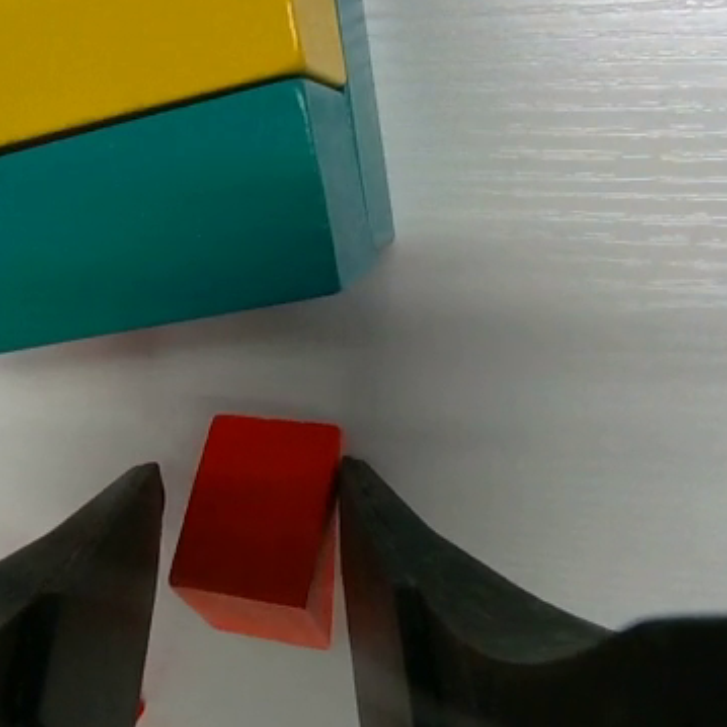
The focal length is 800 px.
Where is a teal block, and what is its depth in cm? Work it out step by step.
Pixel: (213, 207)
Endpoints: (67, 139), (105, 332)
Span in pixels = √((105 - 67)² + (332 - 139)²) = 197 px
Physical span ≈ 2.4 cm
Distance from the camera = focal length × physical span / span in pixels = 800 × 2.4 / 197 = 9.7 cm
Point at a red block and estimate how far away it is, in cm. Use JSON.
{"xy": [254, 568], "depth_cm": 12.9}
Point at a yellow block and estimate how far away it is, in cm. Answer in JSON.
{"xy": [96, 5], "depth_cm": 9.2}
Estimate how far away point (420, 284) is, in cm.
13.9
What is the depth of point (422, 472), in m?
0.147
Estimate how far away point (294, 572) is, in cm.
12.8
